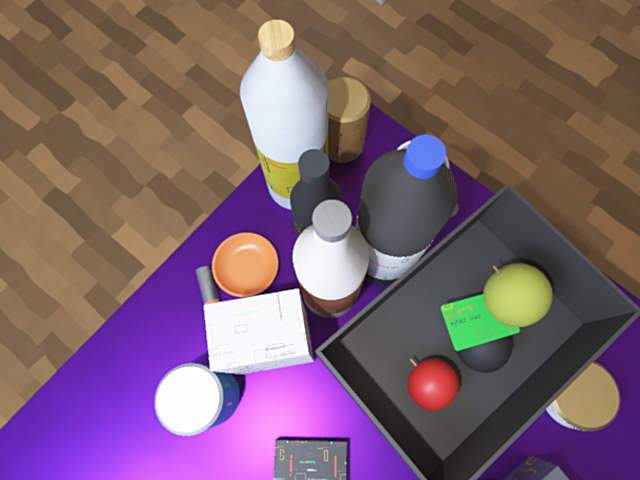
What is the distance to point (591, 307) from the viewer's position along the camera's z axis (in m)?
0.595

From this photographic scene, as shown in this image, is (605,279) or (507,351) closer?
(605,279)

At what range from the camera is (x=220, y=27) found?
1.558 m

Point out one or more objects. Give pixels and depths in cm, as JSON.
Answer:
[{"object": "bowl", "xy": [245, 264], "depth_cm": 66.7}]

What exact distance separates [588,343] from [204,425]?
44.2 centimetres

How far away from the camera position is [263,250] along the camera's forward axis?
66.9cm

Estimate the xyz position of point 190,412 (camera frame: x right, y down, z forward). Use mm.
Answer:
(-138, 184, 512)

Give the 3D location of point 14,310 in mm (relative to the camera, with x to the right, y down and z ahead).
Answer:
(-829, 191, 1305)

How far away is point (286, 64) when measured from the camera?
16.67 inches

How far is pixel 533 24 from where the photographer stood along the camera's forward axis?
1542 millimetres

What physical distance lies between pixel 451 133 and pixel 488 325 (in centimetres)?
97.9

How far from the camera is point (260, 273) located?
66.3 cm

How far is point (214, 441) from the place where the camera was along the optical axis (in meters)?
0.606

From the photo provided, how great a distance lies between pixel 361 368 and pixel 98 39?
145.3cm

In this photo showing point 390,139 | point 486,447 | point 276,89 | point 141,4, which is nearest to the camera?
point 276,89

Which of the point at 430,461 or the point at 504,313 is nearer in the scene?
the point at 504,313

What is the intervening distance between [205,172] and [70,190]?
1.296 feet

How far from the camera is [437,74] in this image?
1.495 metres
